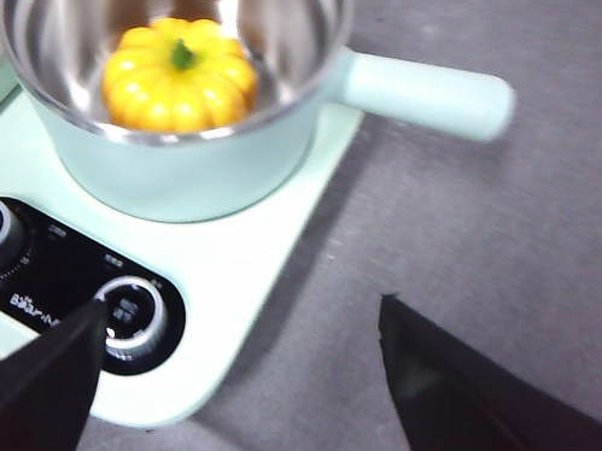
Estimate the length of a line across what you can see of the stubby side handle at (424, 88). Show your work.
Actual size ≈ 2.9 cm
Edges: (417, 125), (429, 66)
Apparent size = √((429 - 417)² + (125 - 66)²) = 60 px
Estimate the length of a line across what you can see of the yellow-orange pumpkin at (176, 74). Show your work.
Actual size ≈ 7.7 cm
Edges: (104, 71), (256, 79)
Apparent size = √((256 - 104)² + (79 - 71)²) = 152 px
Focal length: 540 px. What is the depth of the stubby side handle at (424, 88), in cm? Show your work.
Distance = focal length × actual size / apparent size = 540 × 2.9 / 60 = 26.1 cm
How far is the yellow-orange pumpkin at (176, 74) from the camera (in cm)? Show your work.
Distance = focal length × actual size / apparent size = 540 × 7.7 / 152 = 27.4 cm
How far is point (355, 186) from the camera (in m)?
0.368
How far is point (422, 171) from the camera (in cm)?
37.5
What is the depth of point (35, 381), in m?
0.088
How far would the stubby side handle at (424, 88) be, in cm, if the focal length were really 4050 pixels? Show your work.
Distance = focal length × actual size / apparent size = 4050 × 2.9 / 60 = 195.8 cm
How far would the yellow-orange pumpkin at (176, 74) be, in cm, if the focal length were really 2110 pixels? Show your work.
Distance = focal length × actual size / apparent size = 2110 × 7.7 / 152 = 106.9 cm
